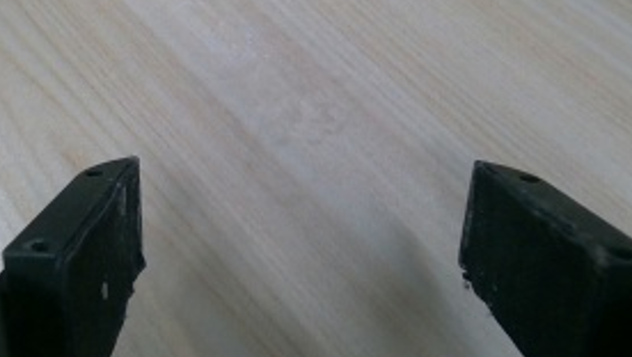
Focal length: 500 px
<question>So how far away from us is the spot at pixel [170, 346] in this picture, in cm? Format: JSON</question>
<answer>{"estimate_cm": 11.1}</answer>
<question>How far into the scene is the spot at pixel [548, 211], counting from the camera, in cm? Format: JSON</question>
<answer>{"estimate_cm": 7.7}</answer>
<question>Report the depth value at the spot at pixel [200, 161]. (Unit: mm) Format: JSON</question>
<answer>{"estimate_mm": 125}</answer>
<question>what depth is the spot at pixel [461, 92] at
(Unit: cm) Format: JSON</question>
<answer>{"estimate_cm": 13.8}</answer>
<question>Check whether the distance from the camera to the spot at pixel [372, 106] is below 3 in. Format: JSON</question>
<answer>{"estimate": false}</answer>
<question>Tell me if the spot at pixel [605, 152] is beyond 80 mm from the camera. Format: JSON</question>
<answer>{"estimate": true}</answer>
